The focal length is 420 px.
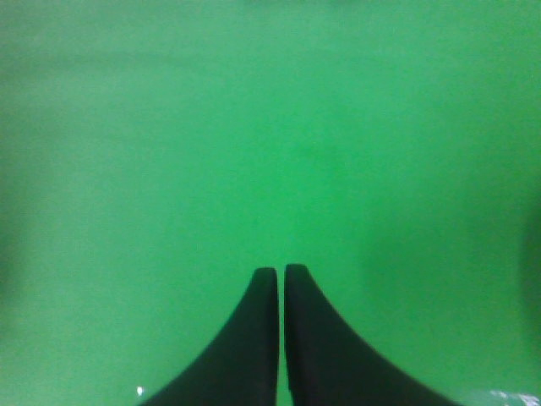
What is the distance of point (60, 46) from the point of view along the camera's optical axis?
10.73 inches

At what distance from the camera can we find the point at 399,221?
21.2cm

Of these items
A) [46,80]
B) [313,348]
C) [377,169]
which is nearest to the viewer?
[313,348]

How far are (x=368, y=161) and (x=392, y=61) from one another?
0.054m

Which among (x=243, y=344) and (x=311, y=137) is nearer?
(x=243, y=344)

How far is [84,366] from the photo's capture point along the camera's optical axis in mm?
239

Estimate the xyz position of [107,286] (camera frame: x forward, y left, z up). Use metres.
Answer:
(0.241, 0.092, -0.056)

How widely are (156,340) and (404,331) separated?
12.9 cm

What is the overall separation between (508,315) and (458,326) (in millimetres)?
23

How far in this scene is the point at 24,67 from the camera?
27.7 centimetres

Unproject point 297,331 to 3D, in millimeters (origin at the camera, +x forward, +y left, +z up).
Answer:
(85, -5, -29)

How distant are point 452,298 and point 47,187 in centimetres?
23.5

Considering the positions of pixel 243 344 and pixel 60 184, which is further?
pixel 60 184

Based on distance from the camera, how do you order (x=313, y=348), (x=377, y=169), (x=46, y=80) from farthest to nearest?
(x=46, y=80), (x=377, y=169), (x=313, y=348)

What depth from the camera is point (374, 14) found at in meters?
0.228

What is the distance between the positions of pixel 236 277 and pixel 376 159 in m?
0.096

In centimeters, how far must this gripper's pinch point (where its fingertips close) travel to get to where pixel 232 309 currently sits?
11.0

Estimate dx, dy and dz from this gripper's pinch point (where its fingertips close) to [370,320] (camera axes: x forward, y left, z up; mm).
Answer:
(89, -49, -34)

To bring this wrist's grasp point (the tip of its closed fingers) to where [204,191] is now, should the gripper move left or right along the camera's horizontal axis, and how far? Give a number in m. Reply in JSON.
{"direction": "left", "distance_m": 0.037}

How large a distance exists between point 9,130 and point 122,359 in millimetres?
161

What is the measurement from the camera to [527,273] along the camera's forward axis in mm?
198

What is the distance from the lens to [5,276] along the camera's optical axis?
25.8 centimetres

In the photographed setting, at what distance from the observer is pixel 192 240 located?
0.233 meters

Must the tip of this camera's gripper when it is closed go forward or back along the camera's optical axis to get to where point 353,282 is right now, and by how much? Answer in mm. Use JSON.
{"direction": "forward", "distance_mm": 93}

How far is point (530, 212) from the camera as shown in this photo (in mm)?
201

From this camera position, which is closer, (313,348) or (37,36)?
(313,348)

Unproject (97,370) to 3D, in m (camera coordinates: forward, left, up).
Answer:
(0.237, 0.096, -0.101)
